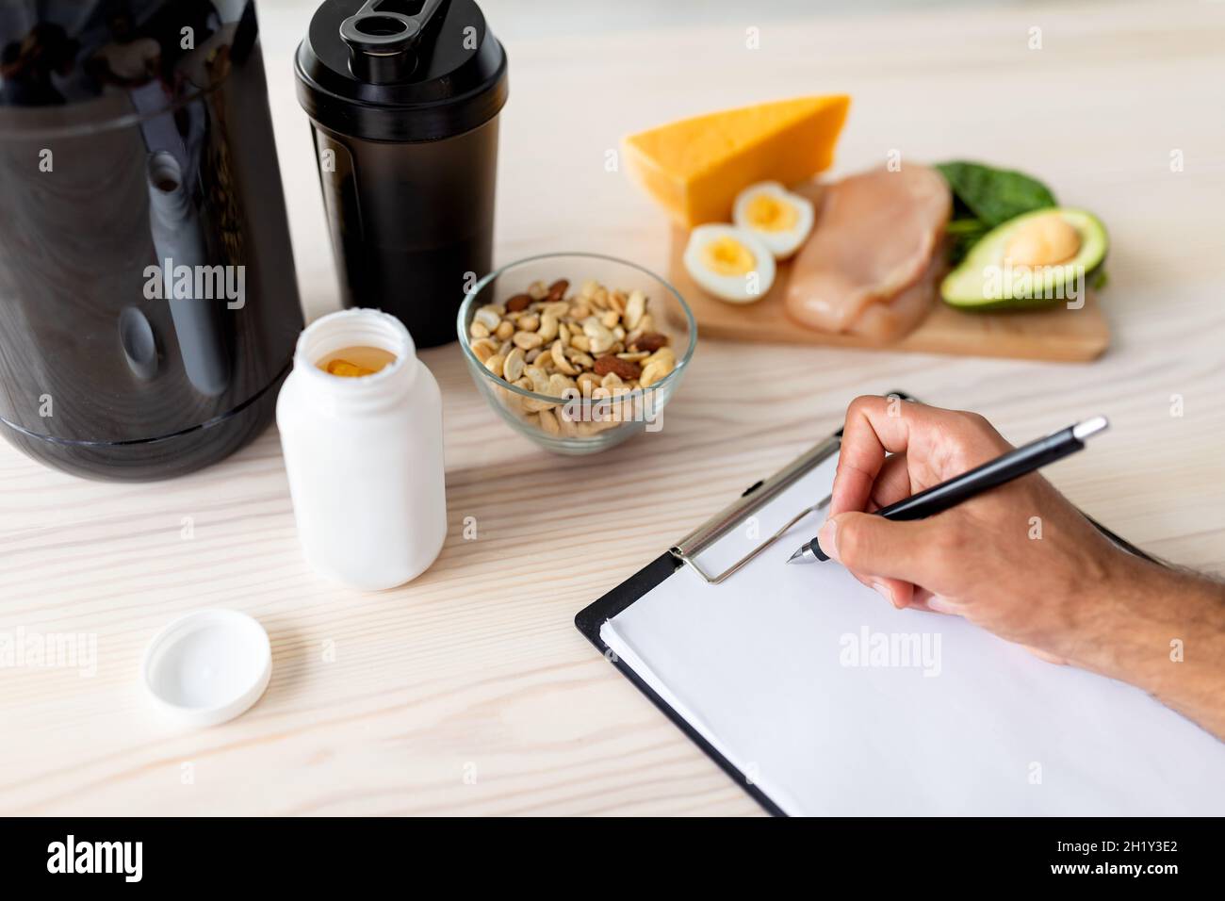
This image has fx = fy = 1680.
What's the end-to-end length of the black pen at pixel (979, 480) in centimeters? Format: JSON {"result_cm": 13.3}
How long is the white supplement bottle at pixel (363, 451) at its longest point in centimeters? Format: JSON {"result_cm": 11.0}
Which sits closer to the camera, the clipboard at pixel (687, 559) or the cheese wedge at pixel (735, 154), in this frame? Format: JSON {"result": "clipboard"}
